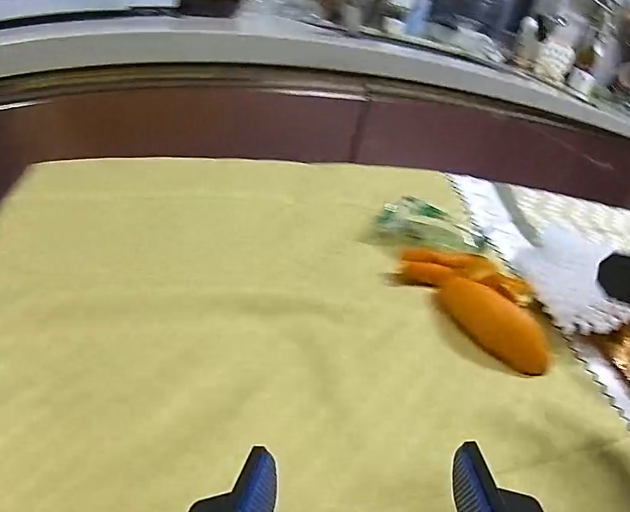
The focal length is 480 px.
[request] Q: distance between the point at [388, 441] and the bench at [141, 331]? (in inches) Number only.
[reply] 4.7
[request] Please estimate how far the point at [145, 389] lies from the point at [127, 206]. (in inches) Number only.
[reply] 6.2
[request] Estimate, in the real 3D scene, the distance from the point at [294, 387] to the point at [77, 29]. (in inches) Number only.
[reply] 21.9
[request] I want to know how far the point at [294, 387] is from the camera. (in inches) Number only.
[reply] 7.8
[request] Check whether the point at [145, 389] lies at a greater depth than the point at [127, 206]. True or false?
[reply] False.
